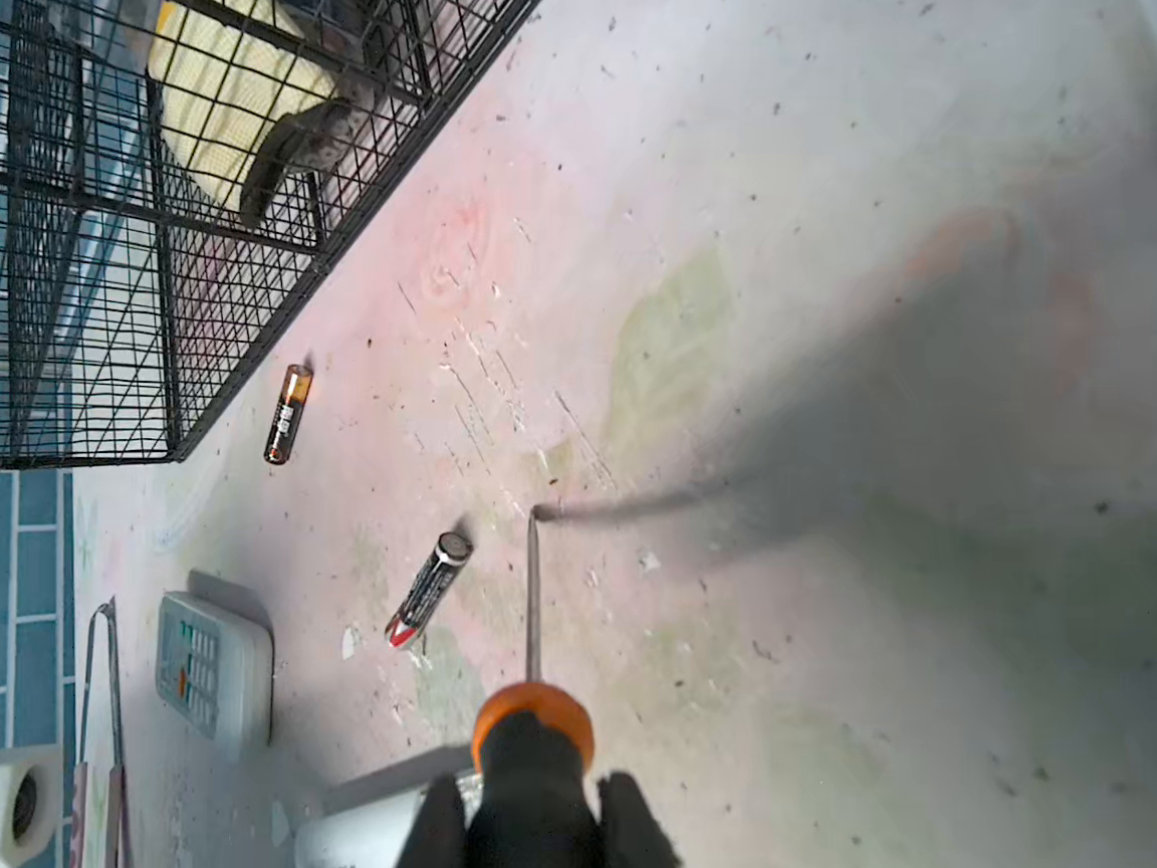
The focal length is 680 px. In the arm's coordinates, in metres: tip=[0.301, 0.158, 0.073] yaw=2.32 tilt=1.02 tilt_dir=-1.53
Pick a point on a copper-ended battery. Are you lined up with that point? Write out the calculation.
Copper-ended battery: pixel (289, 414)
Spot straight below the gripper: (759, 723)
Gap right in the picture ≈ -0.212 m
Gap up in the picture ≈ 0.077 m
Picture right, in the arm's axes = (cos(yaw), sin(yaw)) = (cos(2.32), sin(2.32)) = (-0.681, 0.732)
Picture up, in the arm's axes = (-sin(yaw), cos(yaw)) = (-0.732, -0.681)
Move = gap right × picture right + gap up × picture up = -0.212 × (-0.681, 0.732) + 0.077 × (-0.732, -0.681) = (0.088, -0.208) m
Target = tip + move = (0.301, 0.158) + (0.088, -0.208) = (0.389, -0.050) m
Distance to move = √(0.088² + (-0.208)²) = 0.226 m
Lined up (within 0.02 m)? 0.226 ≥ 0.02, so no
